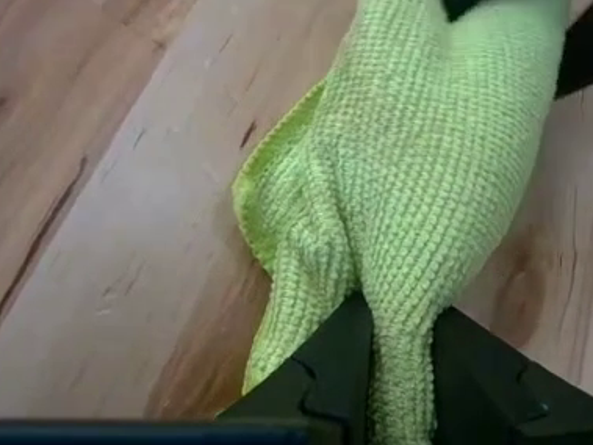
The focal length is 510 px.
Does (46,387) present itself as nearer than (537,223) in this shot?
Yes

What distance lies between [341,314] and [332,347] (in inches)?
0.50

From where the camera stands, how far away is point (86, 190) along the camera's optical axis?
0.10 meters

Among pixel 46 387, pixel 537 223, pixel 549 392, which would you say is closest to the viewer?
pixel 549 392

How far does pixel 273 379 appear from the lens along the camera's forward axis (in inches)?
2.70

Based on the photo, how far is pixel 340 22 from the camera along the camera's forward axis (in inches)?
4.68

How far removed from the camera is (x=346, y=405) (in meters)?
0.06

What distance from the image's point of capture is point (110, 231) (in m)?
0.10

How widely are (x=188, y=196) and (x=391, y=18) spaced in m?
0.05

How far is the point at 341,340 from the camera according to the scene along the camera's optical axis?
8.0 cm

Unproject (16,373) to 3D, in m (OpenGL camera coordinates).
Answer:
(-0.045, -0.024, -0.087)

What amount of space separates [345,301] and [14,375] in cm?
5.6

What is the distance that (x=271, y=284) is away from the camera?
4.03 inches

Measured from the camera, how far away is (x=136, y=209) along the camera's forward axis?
0.10 metres

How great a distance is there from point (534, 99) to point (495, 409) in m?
0.07

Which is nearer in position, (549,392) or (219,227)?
(549,392)

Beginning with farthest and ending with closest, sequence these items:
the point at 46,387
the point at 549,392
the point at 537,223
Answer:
1. the point at 537,223
2. the point at 46,387
3. the point at 549,392

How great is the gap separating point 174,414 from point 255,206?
0.04 metres

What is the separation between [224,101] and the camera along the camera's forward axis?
10.6 centimetres

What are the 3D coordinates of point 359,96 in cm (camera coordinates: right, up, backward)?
(1.2, 2.4, -9.8)

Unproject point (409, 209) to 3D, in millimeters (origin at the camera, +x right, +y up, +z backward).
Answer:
(21, 2, -92)

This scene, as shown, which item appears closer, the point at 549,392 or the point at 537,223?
the point at 549,392

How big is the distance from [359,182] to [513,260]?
0.05 metres
